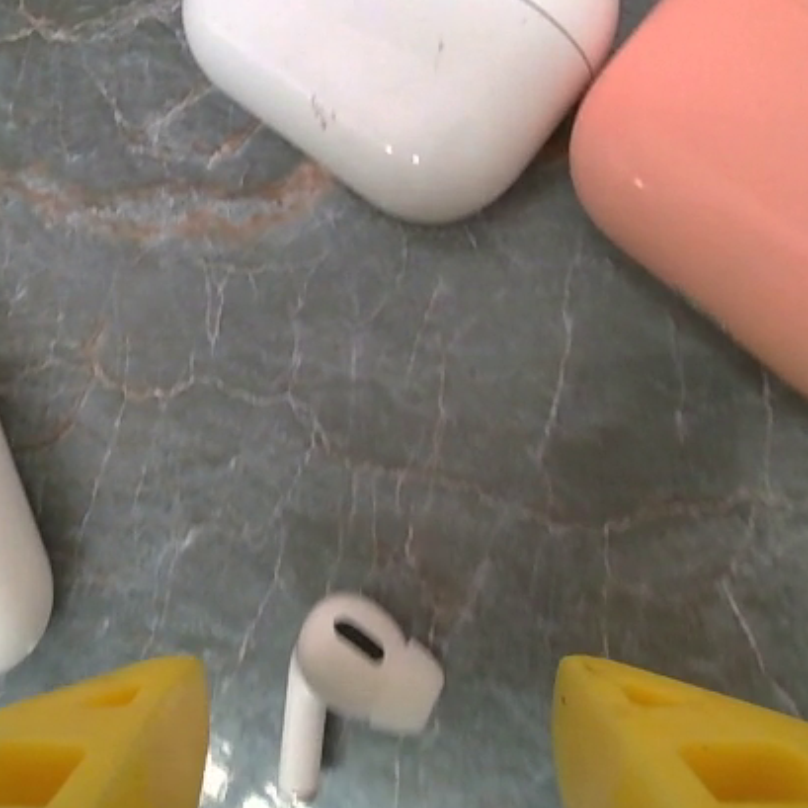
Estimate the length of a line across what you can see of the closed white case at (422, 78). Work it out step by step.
Actual span ≈ 5.7 cm
Opposite edges: (208, 78), (591, 78)
Span in the image = 591 − 208 = 383 px
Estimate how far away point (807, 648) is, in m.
0.101
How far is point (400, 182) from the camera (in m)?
0.106
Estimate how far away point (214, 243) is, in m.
0.129
